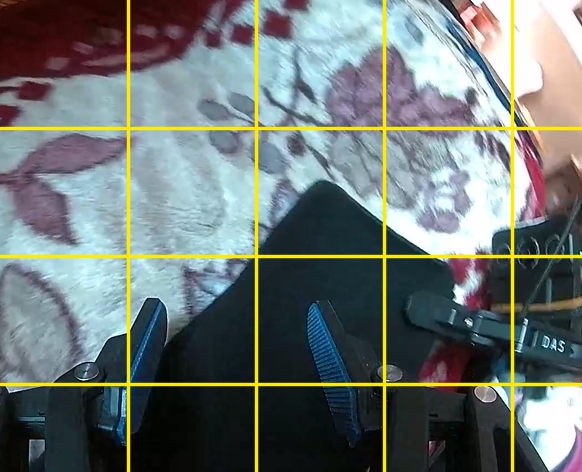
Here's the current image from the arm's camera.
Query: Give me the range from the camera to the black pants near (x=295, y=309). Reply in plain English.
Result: The black pants near (x=295, y=309) sits about 162 millimeters away.
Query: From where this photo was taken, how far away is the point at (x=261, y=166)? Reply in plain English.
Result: Roughly 215 millimeters from the viewpoint.
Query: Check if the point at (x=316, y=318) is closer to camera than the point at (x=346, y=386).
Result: Nope.
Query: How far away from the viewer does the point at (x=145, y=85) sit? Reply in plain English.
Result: 194 millimeters, roughly.
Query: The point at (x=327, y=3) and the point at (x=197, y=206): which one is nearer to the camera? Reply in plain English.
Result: I'd say the point at (x=197, y=206).
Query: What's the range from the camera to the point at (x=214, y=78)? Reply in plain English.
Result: Somewhere near 242 millimeters.
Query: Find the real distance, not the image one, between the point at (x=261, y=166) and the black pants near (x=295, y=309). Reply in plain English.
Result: It's about 99 millimeters.
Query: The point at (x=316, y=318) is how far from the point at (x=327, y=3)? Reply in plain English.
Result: I get 273 millimeters.
